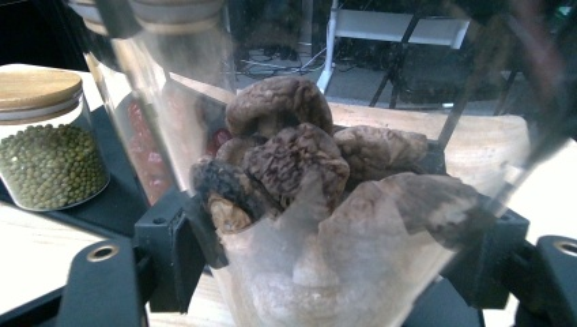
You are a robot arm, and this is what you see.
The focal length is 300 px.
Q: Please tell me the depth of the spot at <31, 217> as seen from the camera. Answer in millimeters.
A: 227 millimeters
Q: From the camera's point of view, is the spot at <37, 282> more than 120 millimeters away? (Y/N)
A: Y
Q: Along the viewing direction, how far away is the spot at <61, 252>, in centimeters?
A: 20.5 centimeters
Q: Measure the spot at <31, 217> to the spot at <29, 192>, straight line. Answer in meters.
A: 0.042 meters
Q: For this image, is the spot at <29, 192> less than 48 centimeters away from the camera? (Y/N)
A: Y
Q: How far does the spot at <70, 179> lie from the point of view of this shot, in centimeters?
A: 20.4 centimeters
